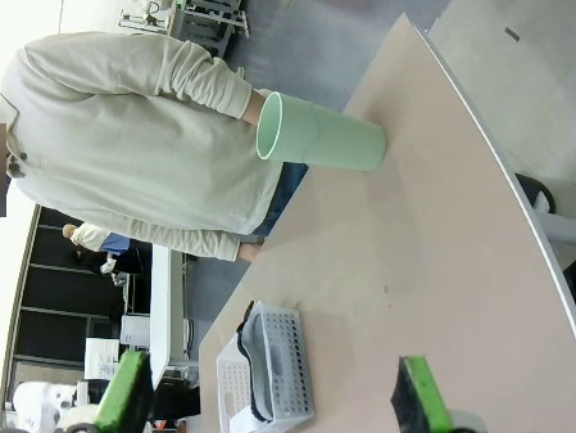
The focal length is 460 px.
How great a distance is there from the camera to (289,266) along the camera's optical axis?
2.822 feet

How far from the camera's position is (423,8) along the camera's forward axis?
196.8 centimetres

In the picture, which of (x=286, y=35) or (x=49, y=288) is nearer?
(x=286, y=35)

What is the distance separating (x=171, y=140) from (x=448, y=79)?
0.558 metres

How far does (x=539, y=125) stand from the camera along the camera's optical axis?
1346 mm

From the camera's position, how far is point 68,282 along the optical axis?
603.2 cm

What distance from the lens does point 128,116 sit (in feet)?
2.743

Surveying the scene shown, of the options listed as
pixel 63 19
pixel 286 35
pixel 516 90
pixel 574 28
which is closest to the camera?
pixel 574 28

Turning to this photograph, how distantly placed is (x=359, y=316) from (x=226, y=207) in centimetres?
46.2

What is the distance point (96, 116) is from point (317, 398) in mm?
640

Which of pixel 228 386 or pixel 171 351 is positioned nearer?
pixel 228 386

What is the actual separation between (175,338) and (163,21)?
13.259 feet

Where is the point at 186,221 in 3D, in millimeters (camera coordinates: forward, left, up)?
(1011, 224, -11)

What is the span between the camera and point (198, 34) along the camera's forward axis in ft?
16.331

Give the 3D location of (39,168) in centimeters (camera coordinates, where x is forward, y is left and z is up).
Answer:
(86.8, 51.7, 10.1)

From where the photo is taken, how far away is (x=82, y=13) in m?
4.832

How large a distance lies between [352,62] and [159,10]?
11.167ft

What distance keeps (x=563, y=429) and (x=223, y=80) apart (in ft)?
2.479

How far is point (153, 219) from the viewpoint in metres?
1.005

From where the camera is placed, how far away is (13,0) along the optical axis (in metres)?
4.192

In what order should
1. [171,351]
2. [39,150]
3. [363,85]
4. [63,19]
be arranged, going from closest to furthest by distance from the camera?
[363,85], [39,150], [171,351], [63,19]

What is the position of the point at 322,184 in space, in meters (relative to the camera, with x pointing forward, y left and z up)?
(0.779, -0.059, 0.054)

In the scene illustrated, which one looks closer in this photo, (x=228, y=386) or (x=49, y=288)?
(x=228, y=386)
